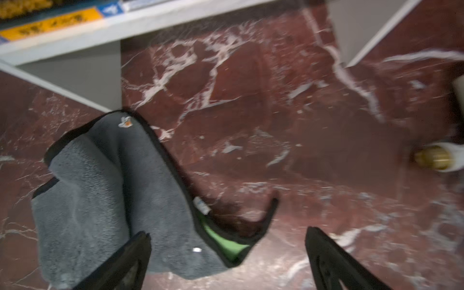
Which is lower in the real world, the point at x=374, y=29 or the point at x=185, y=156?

the point at x=185, y=156

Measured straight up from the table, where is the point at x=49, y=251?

around 1.5 in

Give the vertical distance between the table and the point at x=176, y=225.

around 0.8 in

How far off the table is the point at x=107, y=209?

around 2.0 in

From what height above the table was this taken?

around 8.2 in

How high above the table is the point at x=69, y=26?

around 5.0 in

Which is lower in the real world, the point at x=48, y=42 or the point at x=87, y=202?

the point at x=87, y=202

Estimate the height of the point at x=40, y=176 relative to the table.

around 0.0 in

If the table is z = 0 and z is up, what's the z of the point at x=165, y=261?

around 0.9 in

